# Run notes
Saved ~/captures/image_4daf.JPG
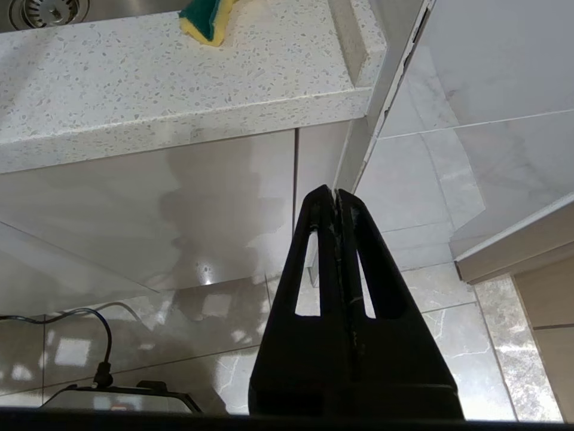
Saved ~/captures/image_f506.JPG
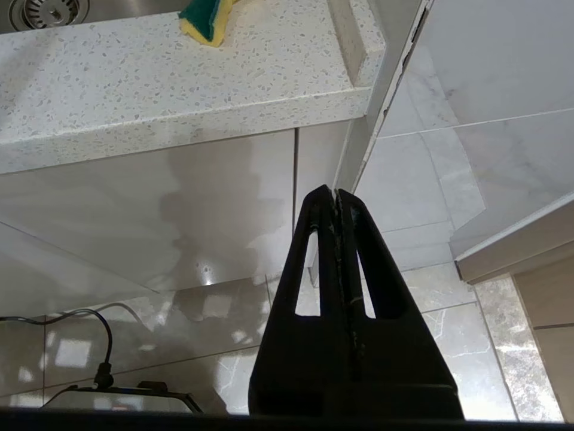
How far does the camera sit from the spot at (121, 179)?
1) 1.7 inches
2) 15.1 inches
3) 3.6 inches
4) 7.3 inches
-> 2)
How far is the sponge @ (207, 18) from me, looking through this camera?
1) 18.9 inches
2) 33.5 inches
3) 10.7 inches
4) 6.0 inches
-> 3)
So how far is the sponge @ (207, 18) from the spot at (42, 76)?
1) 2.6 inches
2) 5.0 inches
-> 2)
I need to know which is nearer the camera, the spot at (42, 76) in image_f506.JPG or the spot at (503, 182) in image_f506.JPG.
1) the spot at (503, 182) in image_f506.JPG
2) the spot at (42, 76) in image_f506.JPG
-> 2)
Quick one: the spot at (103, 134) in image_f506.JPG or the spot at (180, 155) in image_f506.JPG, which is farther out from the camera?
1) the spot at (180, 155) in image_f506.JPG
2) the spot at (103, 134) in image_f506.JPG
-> 1)
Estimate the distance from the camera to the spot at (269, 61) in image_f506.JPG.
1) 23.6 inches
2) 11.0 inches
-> 2)
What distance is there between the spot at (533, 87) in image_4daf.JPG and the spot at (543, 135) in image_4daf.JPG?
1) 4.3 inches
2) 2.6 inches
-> 1)
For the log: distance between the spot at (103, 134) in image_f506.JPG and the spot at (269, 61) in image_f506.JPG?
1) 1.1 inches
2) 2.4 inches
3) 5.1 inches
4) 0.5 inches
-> 3)
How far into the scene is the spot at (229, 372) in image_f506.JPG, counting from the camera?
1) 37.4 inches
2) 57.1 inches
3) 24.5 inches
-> 1)
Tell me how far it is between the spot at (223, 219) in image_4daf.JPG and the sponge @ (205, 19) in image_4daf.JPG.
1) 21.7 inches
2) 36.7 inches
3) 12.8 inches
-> 3)
